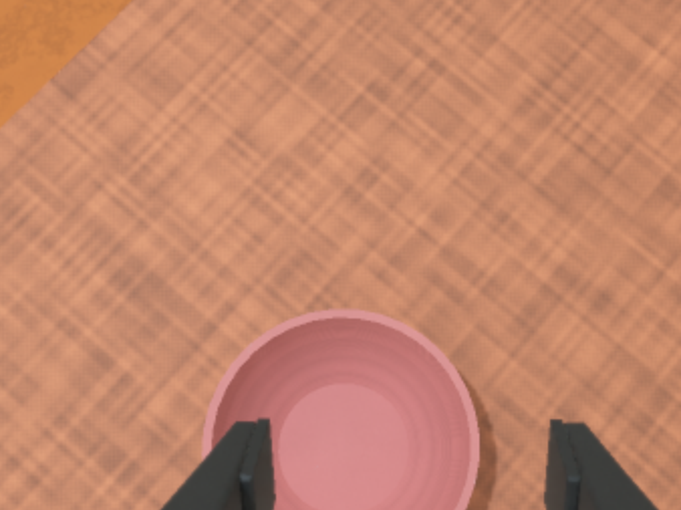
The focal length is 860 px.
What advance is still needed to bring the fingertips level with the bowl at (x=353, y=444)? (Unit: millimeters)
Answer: 153 millimeters.
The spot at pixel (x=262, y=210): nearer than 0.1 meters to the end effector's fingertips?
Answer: No.
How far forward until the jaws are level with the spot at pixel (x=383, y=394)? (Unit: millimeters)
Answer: 164 millimeters.
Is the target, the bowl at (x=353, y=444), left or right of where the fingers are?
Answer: Left.
